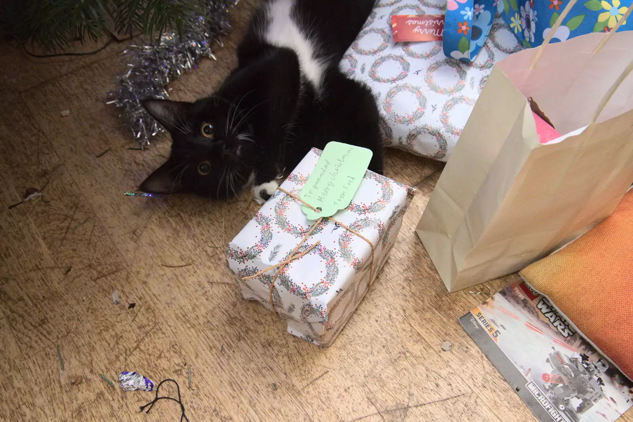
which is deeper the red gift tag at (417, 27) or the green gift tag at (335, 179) The red gift tag.
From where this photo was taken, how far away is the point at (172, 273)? 634 mm.
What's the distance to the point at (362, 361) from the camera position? 573 mm.
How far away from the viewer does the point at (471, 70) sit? 681 mm.
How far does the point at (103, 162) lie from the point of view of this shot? 710 mm.
